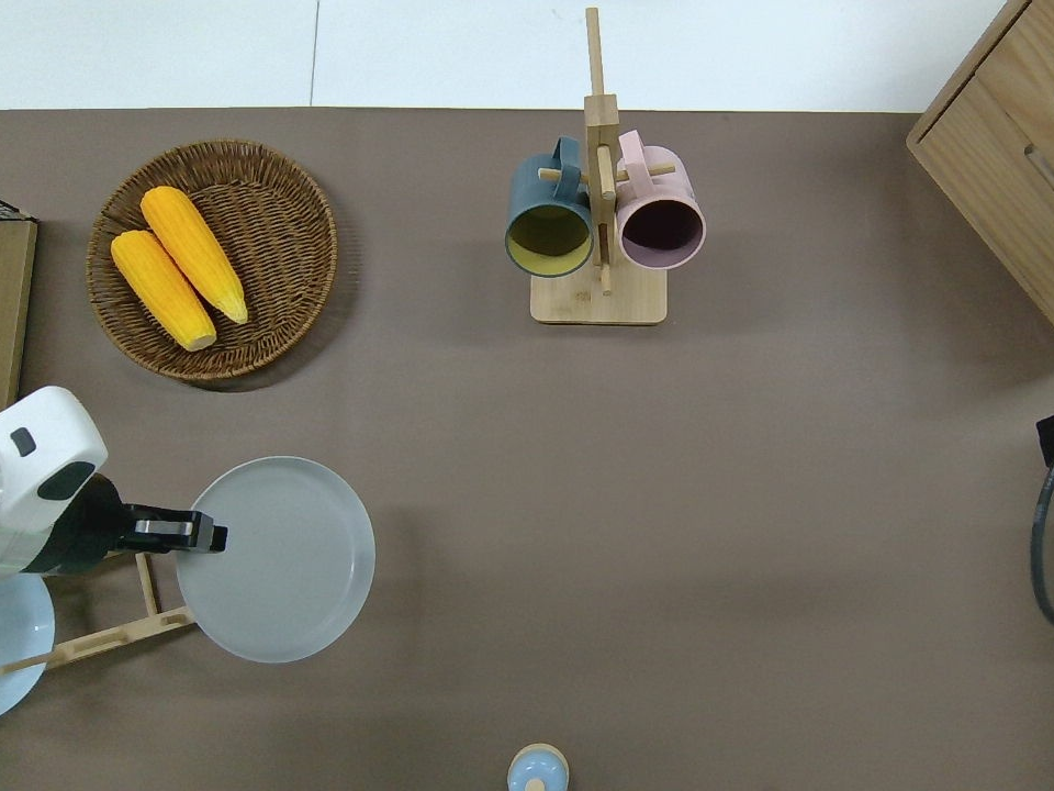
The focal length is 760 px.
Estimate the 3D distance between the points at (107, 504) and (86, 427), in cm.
7.9
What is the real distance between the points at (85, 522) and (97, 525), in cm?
1.0
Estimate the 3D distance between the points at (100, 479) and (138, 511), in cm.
3.4
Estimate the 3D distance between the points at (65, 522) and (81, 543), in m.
0.022
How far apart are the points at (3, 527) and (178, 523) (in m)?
0.119
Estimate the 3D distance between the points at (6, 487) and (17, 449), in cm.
2.5
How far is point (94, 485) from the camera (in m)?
0.531
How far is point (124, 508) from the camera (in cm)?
54.5
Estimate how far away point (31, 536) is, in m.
0.475
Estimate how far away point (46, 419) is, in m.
0.479
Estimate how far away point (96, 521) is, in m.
0.522
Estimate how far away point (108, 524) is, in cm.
53.1
